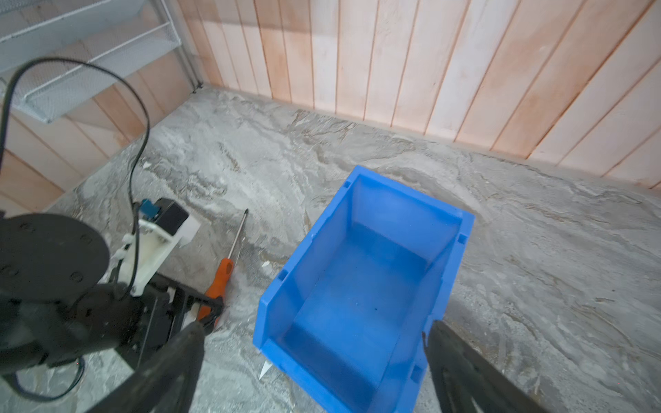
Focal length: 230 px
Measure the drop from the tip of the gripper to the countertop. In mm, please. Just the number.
239
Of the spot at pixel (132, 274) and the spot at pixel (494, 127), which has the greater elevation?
spot at pixel (132, 274)
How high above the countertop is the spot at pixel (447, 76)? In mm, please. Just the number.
105
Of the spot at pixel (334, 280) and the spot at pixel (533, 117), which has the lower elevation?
spot at pixel (334, 280)
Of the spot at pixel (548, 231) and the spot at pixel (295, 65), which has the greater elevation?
spot at pixel (295, 65)
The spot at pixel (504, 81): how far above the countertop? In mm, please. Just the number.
109
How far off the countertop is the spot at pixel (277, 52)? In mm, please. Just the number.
100
